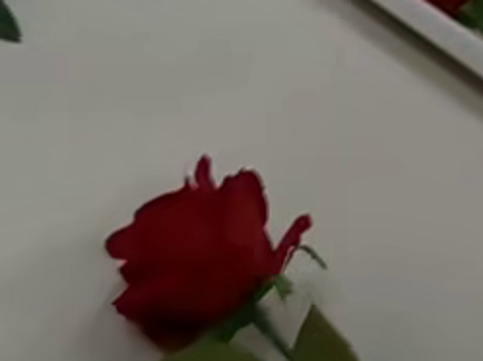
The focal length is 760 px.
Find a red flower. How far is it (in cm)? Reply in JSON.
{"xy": [189, 262], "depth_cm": 31.2}
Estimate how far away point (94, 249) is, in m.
0.36
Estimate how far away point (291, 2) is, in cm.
63.8
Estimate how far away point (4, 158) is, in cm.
37.9
